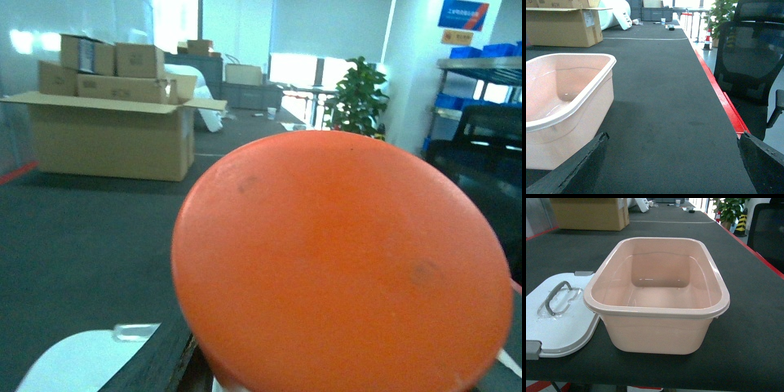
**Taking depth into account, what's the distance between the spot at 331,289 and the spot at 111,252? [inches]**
28.2 inches

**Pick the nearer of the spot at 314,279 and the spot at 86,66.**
The spot at 314,279

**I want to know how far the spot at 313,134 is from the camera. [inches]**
2.8 inches

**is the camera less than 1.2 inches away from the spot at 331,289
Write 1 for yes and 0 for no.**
0

